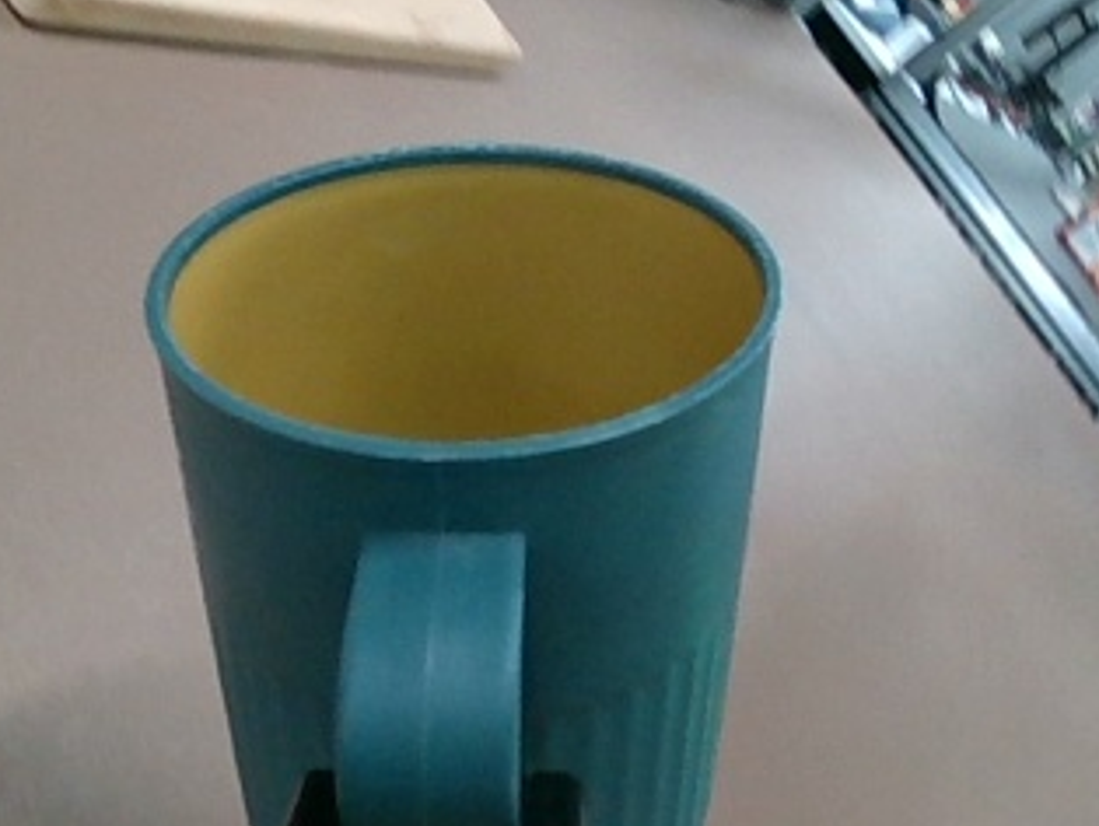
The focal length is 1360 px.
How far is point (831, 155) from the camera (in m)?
1.246
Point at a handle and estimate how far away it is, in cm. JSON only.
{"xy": [435, 610], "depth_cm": 13.6}
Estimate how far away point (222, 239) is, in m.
0.179
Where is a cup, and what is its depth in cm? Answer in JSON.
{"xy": [467, 372], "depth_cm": 21.1}
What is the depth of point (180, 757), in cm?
27.7
